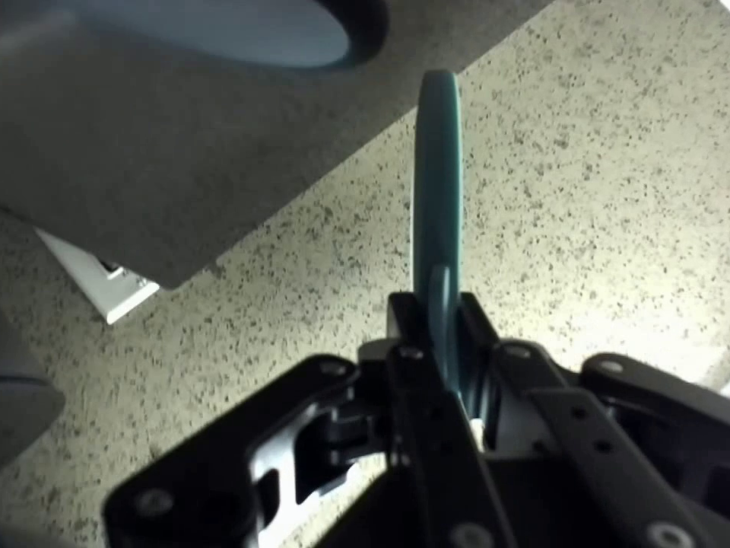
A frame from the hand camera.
Estimate how far from the lens the spot at (408,181) is. Report lengths in cm.

42.7 cm.

Can you tell me which is farther away, the spot at (125,100) or the spot at (518,162)?

The spot at (518,162).

depth check: the spot at (602,208) vs the spot at (185,431), which is farther

The spot at (602,208).

Please give distance of the spot at (449,365) from the spot at (602,208). Report lengths in cm.

35.3 cm.

distance from camera to the spot at (449,365)? Report lengths in cm.

14.9 cm.

